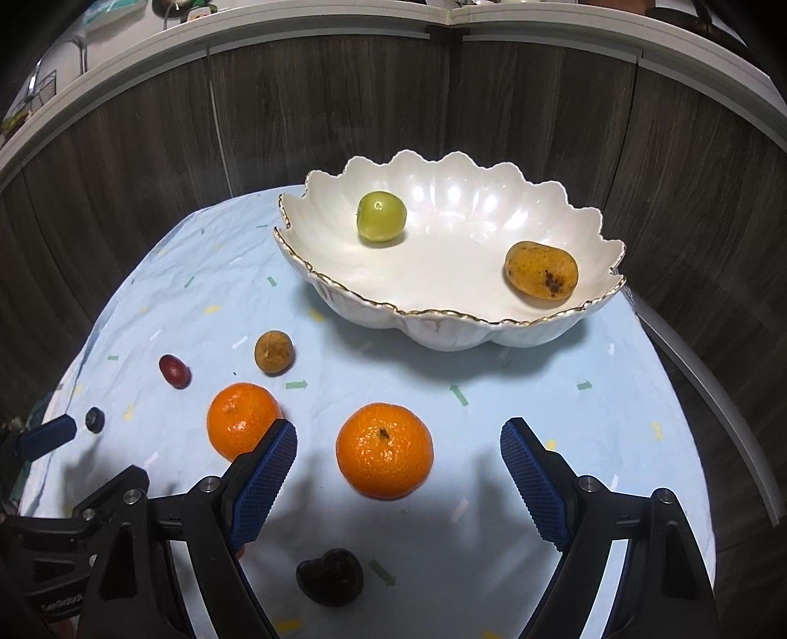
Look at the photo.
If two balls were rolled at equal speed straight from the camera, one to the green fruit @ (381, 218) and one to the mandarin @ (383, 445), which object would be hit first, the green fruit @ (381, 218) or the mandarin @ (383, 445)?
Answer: The mandarin.
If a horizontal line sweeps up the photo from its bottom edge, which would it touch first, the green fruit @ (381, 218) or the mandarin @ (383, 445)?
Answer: The mandarin.
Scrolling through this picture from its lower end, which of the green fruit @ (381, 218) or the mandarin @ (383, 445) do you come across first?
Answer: The mandarin.
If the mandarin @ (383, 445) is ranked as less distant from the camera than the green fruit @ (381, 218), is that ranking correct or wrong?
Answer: Correct.
